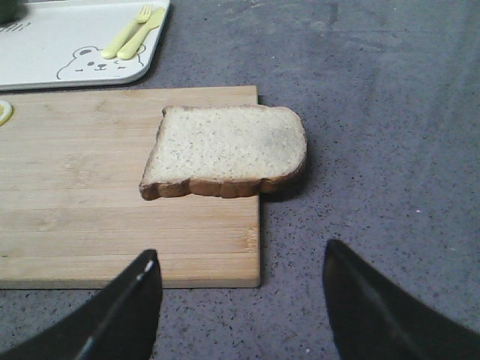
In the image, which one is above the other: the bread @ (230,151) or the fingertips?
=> The bread @ (230,151).
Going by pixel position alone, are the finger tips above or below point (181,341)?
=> Above.
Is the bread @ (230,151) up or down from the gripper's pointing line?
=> Down.
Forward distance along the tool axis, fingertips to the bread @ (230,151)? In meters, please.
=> 0.208 meters.
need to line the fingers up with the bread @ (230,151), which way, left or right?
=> Left.
